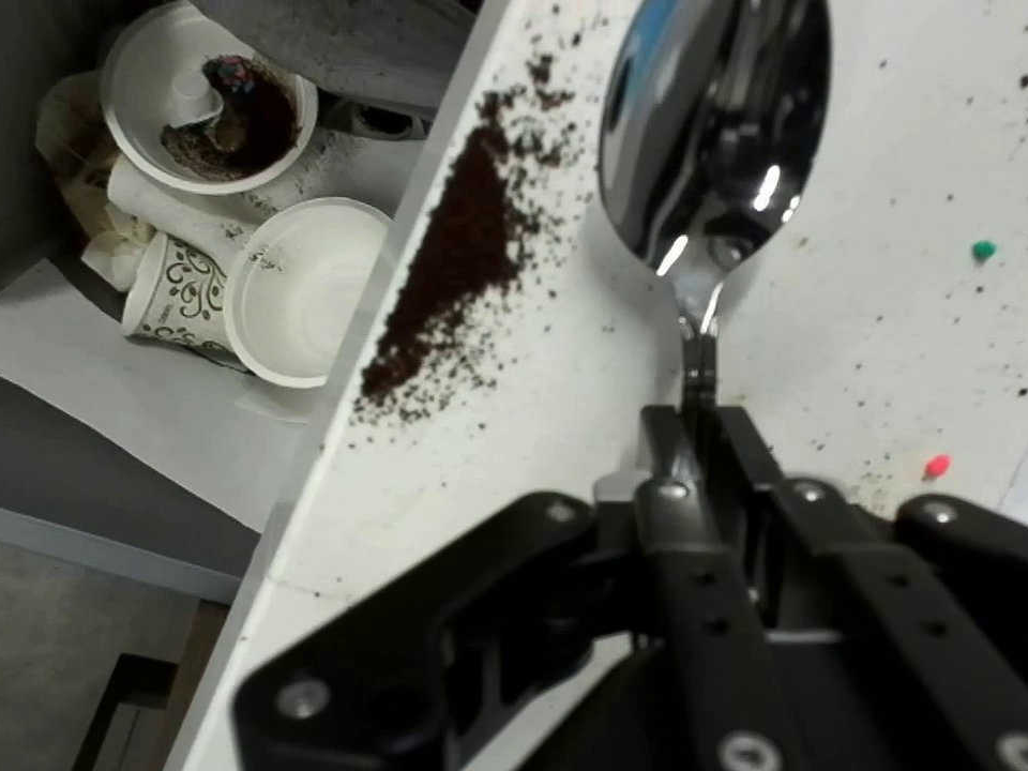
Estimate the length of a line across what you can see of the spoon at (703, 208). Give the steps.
Physical span ≈ 3.7 cm
Opposite edges: (600, 184), (779, 226)
Apparent span = √((779 − 600)² + (226 − 184)²) = 184 px
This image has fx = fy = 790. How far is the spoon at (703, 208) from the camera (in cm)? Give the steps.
Depth = focal length × physical span ÷ apparent span = 790 × 3.7 ÷ 184 = 15.9 cm
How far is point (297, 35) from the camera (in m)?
0.454
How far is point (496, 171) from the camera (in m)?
0.159
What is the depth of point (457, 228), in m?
0.160
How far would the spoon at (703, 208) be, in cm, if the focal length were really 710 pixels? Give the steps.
Depth = focal length × physical span ÷ apparent span = 710 × 3.7 ÷ 184 = 14.3 cm
